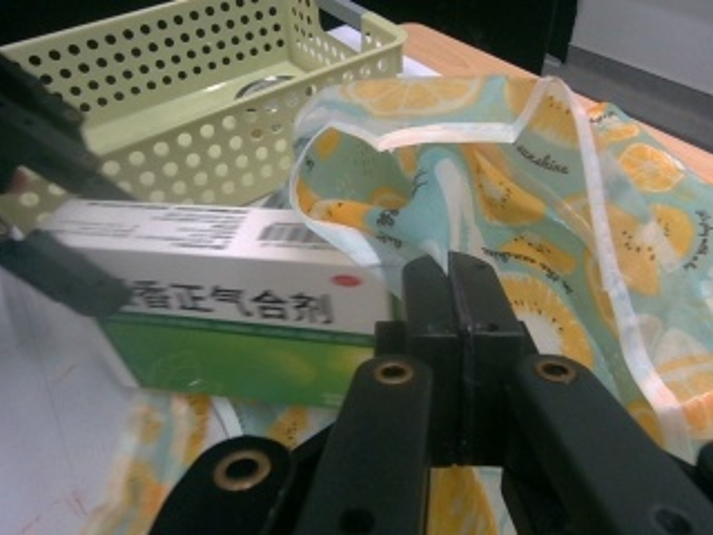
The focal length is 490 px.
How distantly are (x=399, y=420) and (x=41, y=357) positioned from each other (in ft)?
0.994

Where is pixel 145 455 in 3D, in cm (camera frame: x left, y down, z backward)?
(10.0, 9.1, -24.2)

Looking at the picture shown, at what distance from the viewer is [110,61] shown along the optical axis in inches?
17.48

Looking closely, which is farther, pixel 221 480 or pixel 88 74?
pixel 88 74

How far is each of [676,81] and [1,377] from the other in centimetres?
178.1

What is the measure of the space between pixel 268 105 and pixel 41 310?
193 mm

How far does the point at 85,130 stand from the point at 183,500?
492 millimetres

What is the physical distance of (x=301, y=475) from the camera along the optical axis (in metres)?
0.061

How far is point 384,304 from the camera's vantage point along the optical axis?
0.178m

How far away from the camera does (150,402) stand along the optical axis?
261mm

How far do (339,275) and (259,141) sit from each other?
19.7 centimetres

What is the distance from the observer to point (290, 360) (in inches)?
8.45

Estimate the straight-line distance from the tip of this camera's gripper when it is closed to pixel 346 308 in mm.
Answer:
76

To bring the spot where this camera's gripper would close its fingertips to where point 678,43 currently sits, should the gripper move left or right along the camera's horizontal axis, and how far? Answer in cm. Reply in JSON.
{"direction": "right", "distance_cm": 95.5}

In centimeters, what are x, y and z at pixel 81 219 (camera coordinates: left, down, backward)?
(10.6, -1.9, -19.7)

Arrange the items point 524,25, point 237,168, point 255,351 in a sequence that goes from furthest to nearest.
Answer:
point 524,25, point 237,168, point 255,351

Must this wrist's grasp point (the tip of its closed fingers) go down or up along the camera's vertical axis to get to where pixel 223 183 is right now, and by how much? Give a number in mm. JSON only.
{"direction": "up", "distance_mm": 64}

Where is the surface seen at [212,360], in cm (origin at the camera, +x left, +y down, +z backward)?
(6.5, 4.2, -22.7)

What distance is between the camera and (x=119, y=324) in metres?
0.219

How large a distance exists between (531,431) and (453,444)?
0.020 meters

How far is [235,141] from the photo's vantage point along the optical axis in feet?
1.083

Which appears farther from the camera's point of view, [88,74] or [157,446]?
[88,74]

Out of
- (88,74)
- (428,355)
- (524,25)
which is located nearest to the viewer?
(428,355)

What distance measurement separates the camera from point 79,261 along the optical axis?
18.6 cm

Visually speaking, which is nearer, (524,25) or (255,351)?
(255,351)

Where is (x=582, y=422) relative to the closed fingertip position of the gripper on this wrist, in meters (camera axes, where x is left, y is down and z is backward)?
(-0.009, 0.013, 0.053)

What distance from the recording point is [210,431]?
0.817 feet
